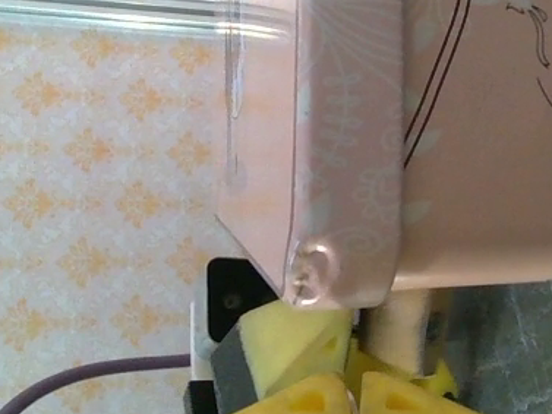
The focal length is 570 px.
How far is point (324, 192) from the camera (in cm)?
8.5
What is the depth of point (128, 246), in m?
0.706
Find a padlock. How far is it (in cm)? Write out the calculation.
Position in the image: (401, 332)
Edges: (366, 325), (425, 332)
Size in pixels = sqrt((425 - 366)^2 + (332 - 325)^2) = 59 px
Actual size: about 2.0 cm
Depth = focal length * actual size / size in pixels = 570 * 2.0 / 59 = 19.3 cm
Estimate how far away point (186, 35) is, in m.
0.792
